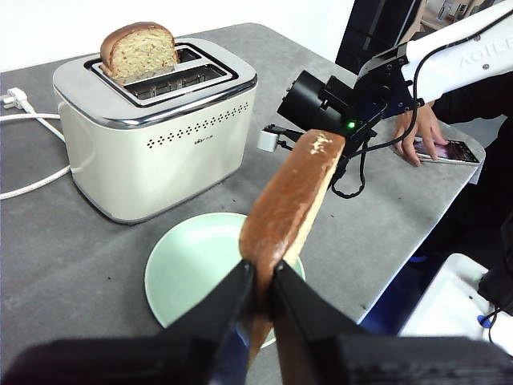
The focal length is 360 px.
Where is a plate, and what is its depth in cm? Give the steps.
Pixel: (196, 253)
Endpoints: (148, 302), (236, 213)
Span in pixels = sqrt((236 - 148)**2 + (302 - 213)**2) = 125 px
Physical span ~ 17.2 cm
Depth = focal length * physical span / span in pixels = 360 * 17.2 / 125 = 49.5 cm
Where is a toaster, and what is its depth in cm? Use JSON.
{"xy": [154, 139], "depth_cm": 41.8}
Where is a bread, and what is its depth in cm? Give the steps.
Pixel: (139, 48)
Endpoints: (102, 61), (173, 38)
Span in pixels = sqrt((173 - 102)**2 + (61 - 38)**2) = 75 px
Physical span ~ 9.8 cm
Depth = focal length * physical span / span in pixels = 360 * 9.8 / 75 = 47.0 cm
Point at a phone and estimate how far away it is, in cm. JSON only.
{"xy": [454, 151], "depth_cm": 82.3}
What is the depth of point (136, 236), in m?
0.50
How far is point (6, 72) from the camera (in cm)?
72.3
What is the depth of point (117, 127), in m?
0.39
